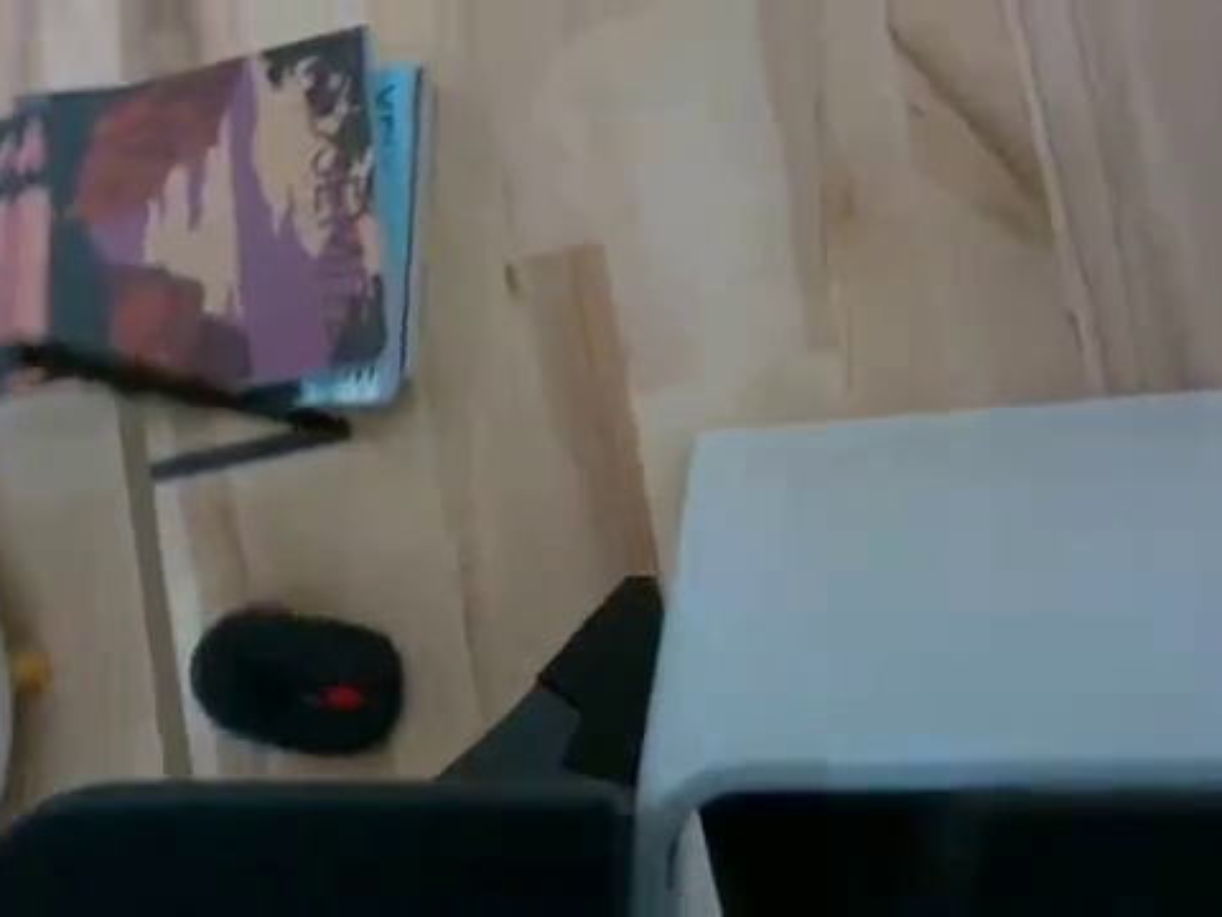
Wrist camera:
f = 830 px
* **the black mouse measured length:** 100 mm
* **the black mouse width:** 59 mm
